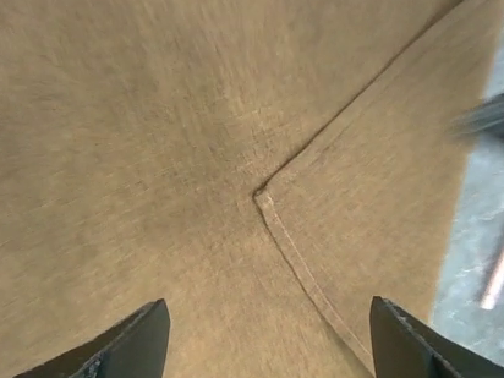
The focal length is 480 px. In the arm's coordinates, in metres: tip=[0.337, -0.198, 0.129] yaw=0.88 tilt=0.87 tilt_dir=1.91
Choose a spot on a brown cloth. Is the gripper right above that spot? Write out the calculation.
Brown cloth: at (86, 116)
Where the gripper would land: (151, 256)
Offset right in the image ≈ -0.029 m
Offset up in the image ≈ 0.070 m
Image right, in the arm's axes = (cos(yaw), sin(yaw)) = (cos(0.88), sin(0.88)) = (0.637, 0.771)
Image up, in the arm's axes = (-sin(yaw), cos(yaw)) = (-0.771, 0.637)
Move = offset right · image right + offset up · image up = -0.029 · (0.637, 0.771) + 0.070 · (-0.771, 0.637) = (-0.072, 0.022) m
New position = tip + move = (0.337, -0.198) + (-0.072, 0.022) = (0.265, -0.176) m
Distance to move = √((-0.072)² + 0.022²) = 0.075 m
Lined up (within 0.02 m)? 0.075 ≥ 0.02, so no
